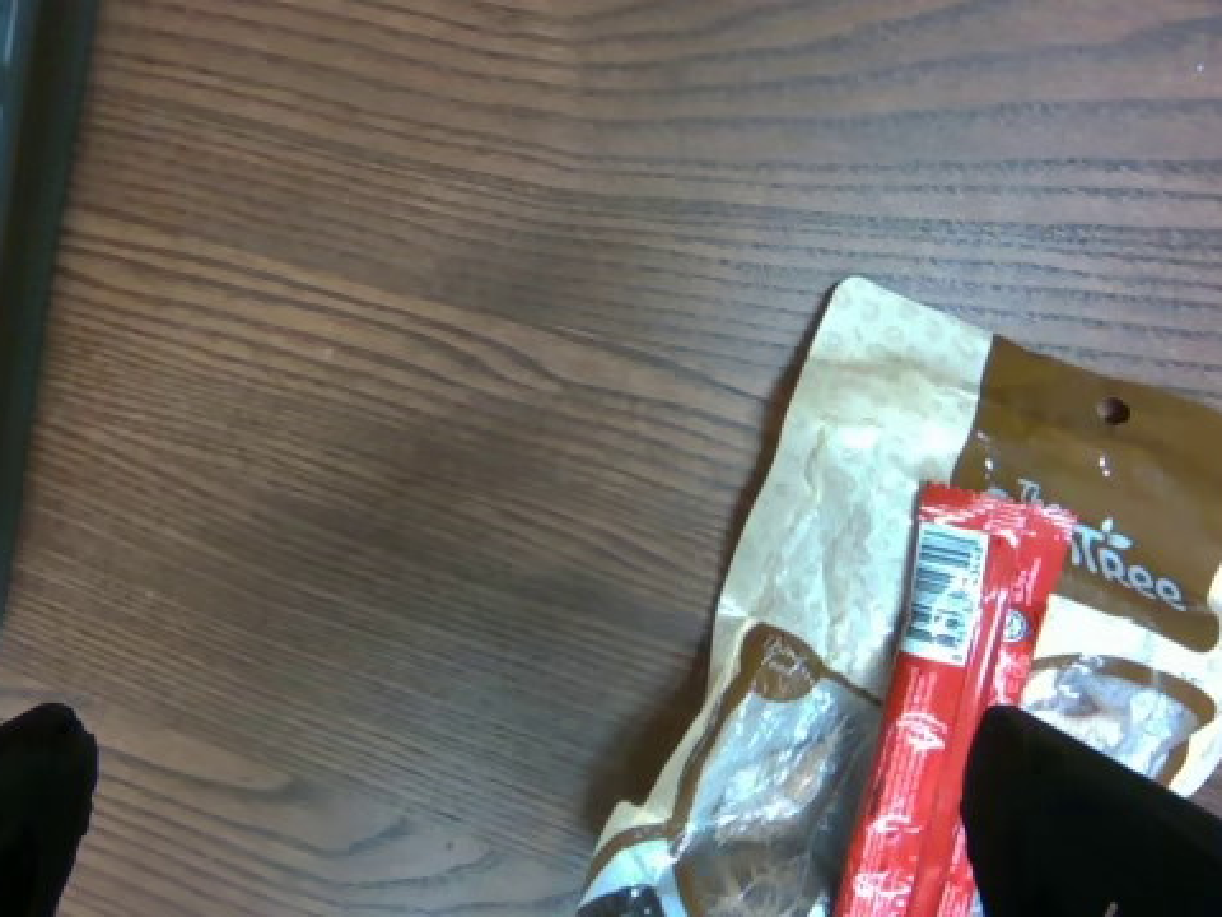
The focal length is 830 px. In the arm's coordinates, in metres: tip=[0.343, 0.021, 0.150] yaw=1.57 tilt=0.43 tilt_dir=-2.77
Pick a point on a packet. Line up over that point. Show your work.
Packet: pixel (1182, 622)
Going straight down, the gripper lands at: (597, 544)
Error right in the picture: about 0.148 m
Error up in the picture: about -0.010 m
Picture right, in the arm's axes = (cos(yaw), sin(yaw)) = (cos(1.57), sin(1.57)) = (0.001, 1.000)
Picture up, in the arm's axes = (-sin(yaw), cos(yaw)) = (-1.000, 0.001)
Move = error right * picture right + error up * picture up = 0.148 * (0.001, 1.000) + (-0.010) * (-1.000, 0.001) = (0.010, 0.148) m
Target = tip + move = (0.343, 0.021) + (0.010, 0.148) = (0.353, 0.169) m
Length of the move = sqrt(0.010^2 + 0.148^2) = 0.148 m
Lined up to begin with (within 0.02 m)? 0.148 >= 0.02, so no
